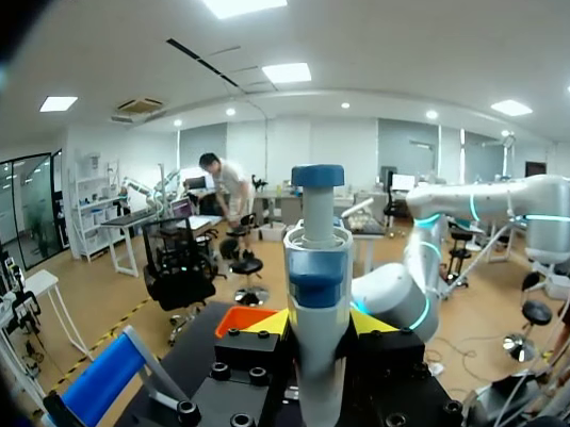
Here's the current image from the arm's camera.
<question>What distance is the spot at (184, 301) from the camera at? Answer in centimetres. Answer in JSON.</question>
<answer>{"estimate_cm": 135.8}</answer>
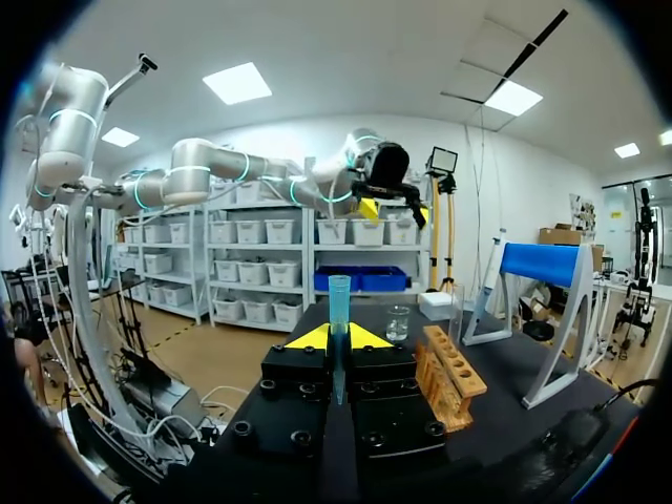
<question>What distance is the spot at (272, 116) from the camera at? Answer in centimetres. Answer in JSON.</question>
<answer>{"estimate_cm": 248.0}</answer>
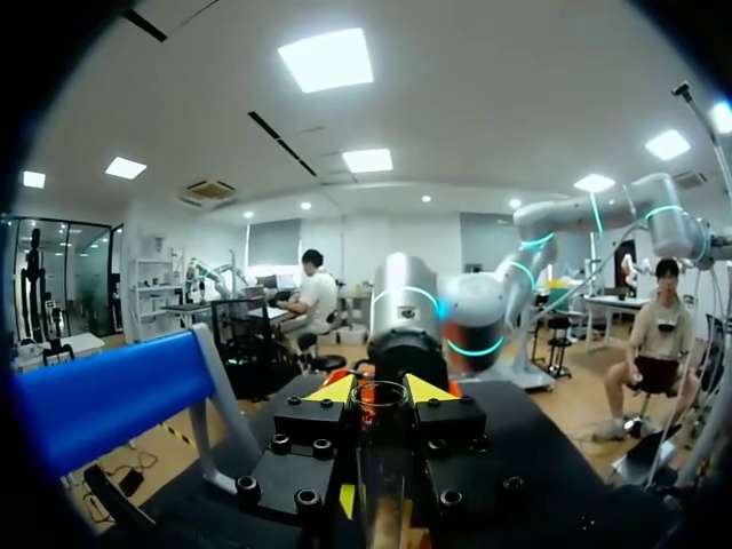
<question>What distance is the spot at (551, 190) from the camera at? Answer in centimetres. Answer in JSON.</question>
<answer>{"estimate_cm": 331.5}</answer>
